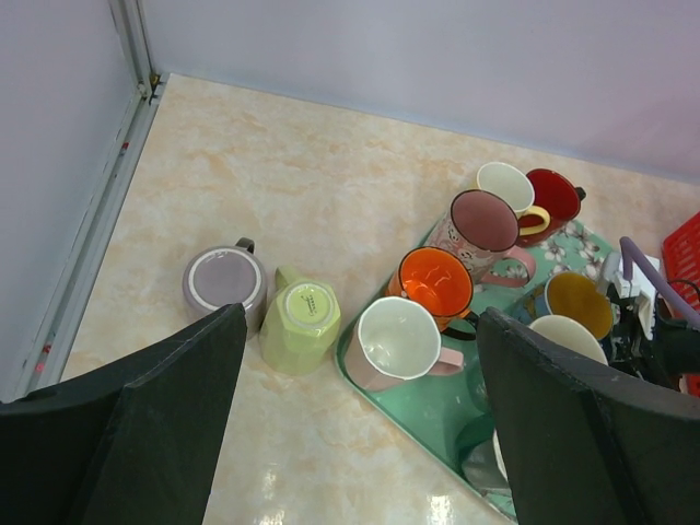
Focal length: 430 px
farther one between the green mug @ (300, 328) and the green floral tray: green floral tray
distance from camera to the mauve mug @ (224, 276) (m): 0.430
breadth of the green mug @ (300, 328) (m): 0.071
